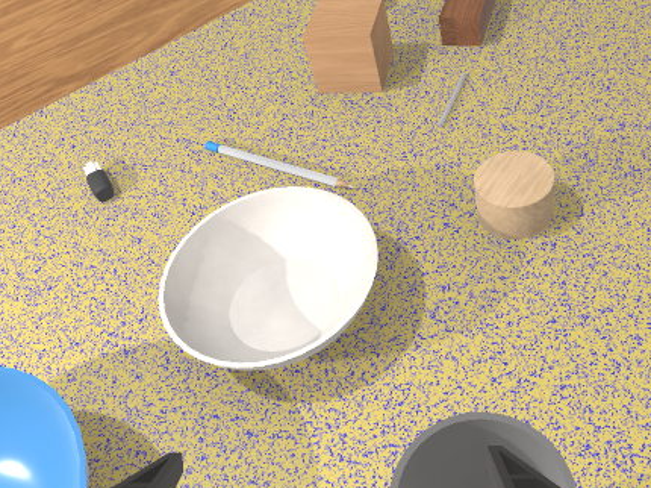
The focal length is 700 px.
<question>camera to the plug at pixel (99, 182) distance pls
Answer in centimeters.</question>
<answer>53.9</answer>
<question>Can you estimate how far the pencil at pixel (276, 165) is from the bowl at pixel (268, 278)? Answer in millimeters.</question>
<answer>103</answer>
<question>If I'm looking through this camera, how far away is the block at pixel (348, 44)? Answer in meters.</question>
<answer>0.527</answer>
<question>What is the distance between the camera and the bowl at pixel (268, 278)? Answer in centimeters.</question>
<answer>45.2</answer>
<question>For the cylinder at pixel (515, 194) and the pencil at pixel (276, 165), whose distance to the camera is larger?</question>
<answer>pencil</answer>
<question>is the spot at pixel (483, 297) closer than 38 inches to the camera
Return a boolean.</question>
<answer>true</answer>
